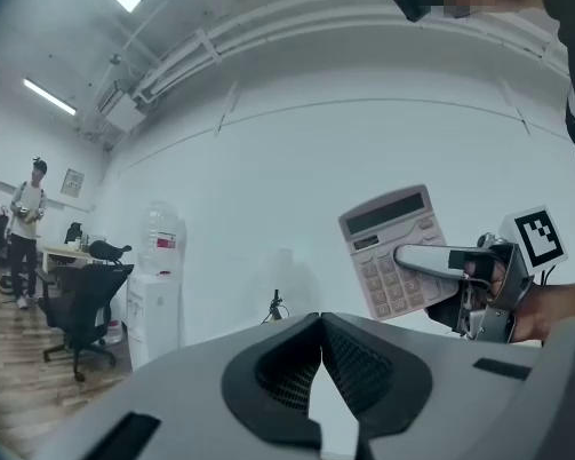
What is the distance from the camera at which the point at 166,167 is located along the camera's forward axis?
5.413ft

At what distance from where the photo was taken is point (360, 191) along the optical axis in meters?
0.819

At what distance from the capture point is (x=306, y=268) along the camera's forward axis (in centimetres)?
84.3

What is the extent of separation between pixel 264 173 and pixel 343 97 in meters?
0.777

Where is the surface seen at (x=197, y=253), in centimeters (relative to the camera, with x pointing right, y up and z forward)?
(-63.8, -16.2, 117.1)

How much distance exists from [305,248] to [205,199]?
87.0 cm

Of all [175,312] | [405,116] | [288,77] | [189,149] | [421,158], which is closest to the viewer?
[421,158]

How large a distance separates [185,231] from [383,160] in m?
1.428

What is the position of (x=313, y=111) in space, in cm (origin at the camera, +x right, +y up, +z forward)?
(16.0, 82.8, 105.8)

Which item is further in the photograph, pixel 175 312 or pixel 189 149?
pixel 189 149

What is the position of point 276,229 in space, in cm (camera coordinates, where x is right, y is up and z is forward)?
(-6.4, 0.3, 96.0)

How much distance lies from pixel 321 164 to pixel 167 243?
3.825 ft

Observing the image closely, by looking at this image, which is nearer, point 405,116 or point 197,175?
point 405,116

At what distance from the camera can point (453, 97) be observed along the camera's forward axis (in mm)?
676

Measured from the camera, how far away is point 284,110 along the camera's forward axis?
1166 mm

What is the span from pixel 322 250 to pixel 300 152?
2.022 ft

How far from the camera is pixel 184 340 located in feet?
3.501

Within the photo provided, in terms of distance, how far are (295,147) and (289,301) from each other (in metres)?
0.914

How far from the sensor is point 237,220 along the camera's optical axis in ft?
3.562

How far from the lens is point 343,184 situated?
86.3 centimetres

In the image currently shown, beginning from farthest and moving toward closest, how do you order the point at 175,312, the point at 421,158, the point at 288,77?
1. the point at 288,77
2. the point at 175,312
3. the point at 421,158

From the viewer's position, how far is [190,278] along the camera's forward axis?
1151 millimetres
